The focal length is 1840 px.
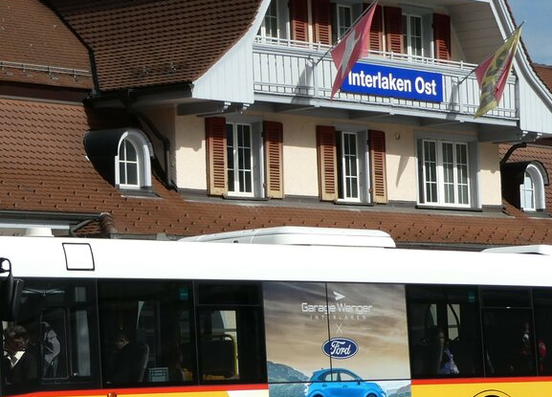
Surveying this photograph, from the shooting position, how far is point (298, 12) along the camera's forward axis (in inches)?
1439

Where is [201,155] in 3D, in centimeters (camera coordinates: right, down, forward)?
(-141, -81, 3475)

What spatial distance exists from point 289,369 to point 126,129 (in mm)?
13747

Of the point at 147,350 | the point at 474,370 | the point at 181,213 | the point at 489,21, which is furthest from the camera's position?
the point at 489,21

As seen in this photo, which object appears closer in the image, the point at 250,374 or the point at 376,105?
the point at 250,374

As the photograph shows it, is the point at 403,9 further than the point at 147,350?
Yes

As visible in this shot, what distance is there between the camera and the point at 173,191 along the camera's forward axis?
33.9 meters

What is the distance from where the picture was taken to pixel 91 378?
1790cm

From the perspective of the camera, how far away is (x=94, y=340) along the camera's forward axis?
18.0 m

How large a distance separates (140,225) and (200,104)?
308cm

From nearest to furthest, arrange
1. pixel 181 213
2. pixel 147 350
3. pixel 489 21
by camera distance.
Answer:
pixel 147 350
pixel 181 213
pixel 489 21

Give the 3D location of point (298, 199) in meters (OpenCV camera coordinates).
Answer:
(0.45, 0.02, 36.47)

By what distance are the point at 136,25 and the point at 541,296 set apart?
14.4 meters

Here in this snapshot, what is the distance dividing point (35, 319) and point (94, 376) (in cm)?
89

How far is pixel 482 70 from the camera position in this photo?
1509 inches

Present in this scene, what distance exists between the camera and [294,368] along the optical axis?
20.0 m

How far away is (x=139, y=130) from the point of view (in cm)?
3363

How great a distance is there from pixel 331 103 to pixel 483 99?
4265 mm

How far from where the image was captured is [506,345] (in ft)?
74.2

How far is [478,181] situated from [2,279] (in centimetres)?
2488

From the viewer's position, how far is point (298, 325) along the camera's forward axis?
66.2 feet

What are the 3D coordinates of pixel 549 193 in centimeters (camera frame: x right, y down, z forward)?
(652, -11, 4422)

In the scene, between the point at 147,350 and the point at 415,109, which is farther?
the point at 415,109
